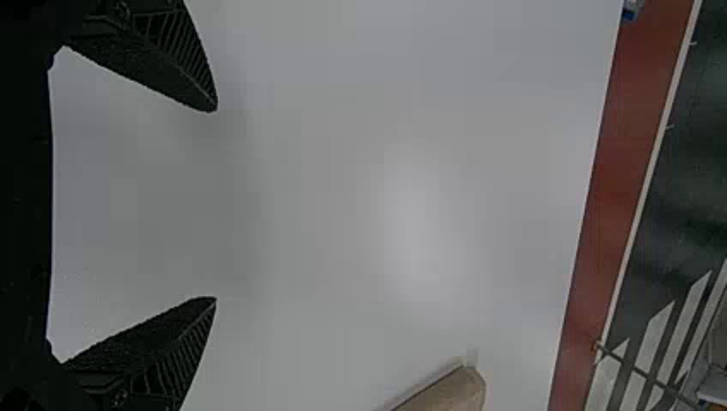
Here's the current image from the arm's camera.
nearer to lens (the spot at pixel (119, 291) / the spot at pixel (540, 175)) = spot at pixel (119, 291)
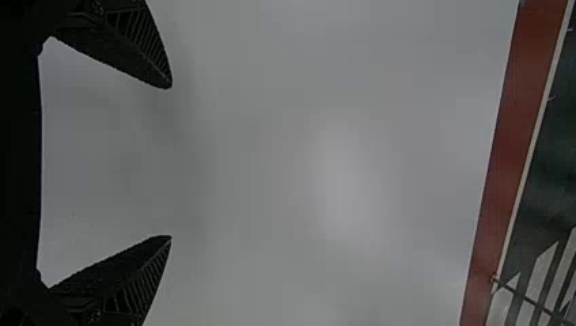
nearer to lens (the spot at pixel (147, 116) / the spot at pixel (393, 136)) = spot at pixel (147, 116)
